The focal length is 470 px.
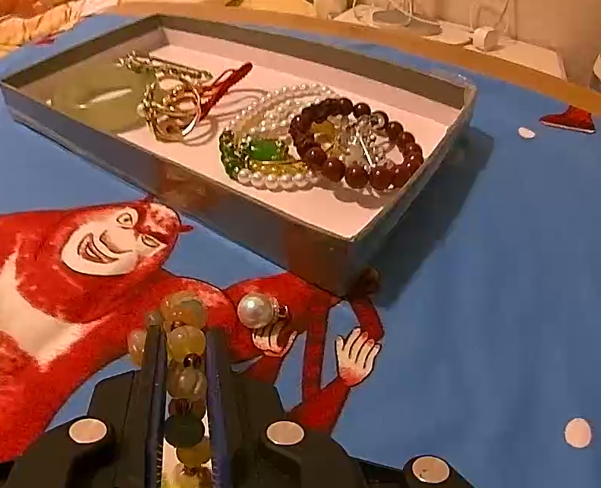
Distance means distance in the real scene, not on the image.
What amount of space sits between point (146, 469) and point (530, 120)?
1.098 ft

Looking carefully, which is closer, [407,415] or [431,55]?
[407,415]

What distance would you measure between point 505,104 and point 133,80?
282mm

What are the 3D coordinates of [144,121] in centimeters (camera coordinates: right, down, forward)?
(-9.8, -8.0, 28.2)

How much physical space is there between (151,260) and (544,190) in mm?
222

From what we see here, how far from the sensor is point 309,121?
0.257 m

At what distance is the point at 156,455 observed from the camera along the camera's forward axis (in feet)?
0.243

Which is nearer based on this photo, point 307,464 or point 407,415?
point 307,464

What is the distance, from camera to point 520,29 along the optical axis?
904 millimetres

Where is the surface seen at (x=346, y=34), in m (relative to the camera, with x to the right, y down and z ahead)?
(0.054, -0.203, 0.431)

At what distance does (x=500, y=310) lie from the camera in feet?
0.619

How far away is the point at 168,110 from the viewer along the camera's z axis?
0.274 metres

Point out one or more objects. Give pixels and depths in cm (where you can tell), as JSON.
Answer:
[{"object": "grey jewelry tray", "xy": [332, 243], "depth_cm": 17.2}, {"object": "dark red bead bracelet", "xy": [363, 144]}]

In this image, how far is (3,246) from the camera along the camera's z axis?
0.659 ft

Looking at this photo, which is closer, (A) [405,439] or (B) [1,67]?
(A) [405,439]

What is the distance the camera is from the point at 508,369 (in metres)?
0.168

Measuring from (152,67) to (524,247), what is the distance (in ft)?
0.850

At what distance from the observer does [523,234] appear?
0.224 meters
